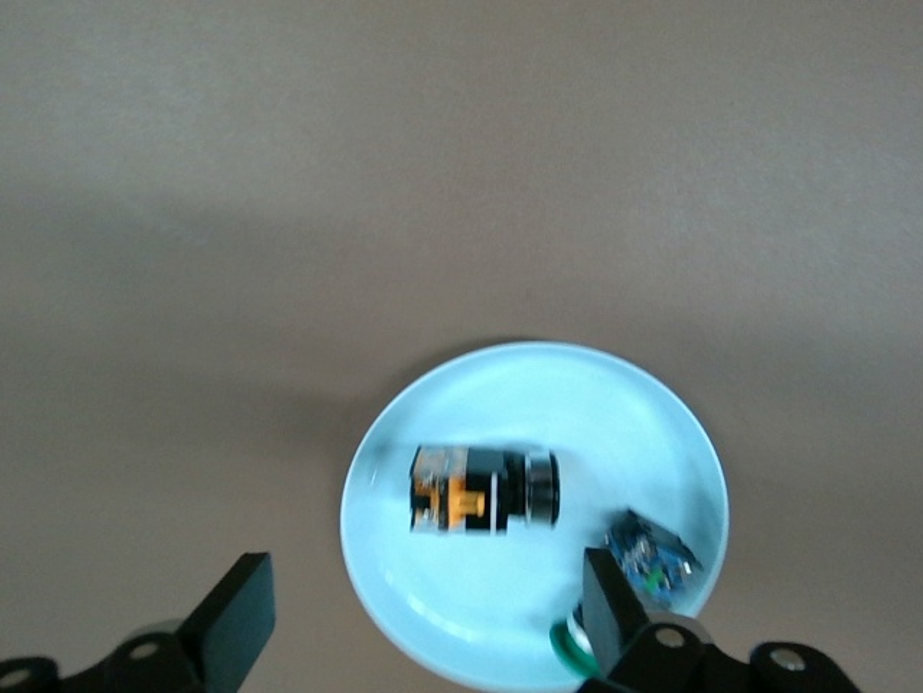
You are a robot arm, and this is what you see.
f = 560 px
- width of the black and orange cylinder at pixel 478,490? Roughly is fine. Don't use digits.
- Four centimetres.
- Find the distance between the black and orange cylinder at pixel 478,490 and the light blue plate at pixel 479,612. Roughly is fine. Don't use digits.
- Nine centimetres.
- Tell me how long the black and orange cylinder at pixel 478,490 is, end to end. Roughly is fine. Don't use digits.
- Six centimetres.
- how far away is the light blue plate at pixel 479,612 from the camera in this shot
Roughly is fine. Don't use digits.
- Twenty-nine centimetres.
